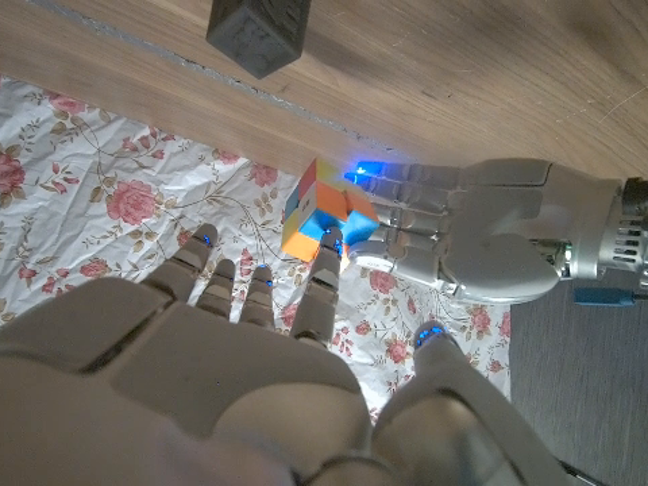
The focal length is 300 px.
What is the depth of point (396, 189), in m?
0.27
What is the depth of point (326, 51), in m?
0.29
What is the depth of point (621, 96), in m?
0.28
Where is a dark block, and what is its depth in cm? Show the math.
Pixel: (258, 30)
Endpoints: (207, 39), (304, 39)
Apparent span = 304 - 207 = 97 px
True span ≈ 7.2 cm
Distance = focal length * true span / apparent span = 300 * 7.2 / 97 = 22.3 cm
